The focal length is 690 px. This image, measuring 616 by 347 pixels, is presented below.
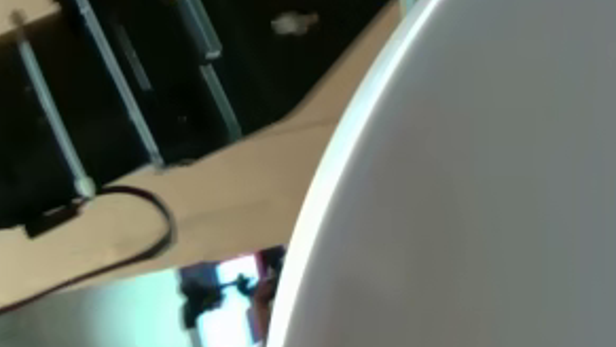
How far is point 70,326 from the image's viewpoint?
2.080 meters

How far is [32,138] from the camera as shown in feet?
0.623

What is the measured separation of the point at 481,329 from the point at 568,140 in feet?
0.121

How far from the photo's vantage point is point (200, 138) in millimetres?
181

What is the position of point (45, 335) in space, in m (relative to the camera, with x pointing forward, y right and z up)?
(2.067, -0.803, -0.494)

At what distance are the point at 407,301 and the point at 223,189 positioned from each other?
2.266ft

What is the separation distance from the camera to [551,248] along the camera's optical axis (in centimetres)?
12.7

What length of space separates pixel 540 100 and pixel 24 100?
0.138 m

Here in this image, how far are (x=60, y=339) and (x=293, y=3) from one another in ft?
6.969

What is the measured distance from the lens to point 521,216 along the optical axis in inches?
4.88

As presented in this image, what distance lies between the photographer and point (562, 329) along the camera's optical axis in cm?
13.1

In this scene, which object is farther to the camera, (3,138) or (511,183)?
(3,138)

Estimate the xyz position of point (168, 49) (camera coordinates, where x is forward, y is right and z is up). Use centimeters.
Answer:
(17.7, -3.7, 3.3)

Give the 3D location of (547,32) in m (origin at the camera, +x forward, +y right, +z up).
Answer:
(0.115, 0.039, 0.023)

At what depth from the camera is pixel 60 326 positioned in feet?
6.801

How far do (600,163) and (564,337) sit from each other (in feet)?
0.109

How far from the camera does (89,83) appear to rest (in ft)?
0.618

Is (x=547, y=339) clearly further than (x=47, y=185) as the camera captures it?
No

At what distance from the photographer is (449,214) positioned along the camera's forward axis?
120 mm

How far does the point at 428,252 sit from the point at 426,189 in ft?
0.037
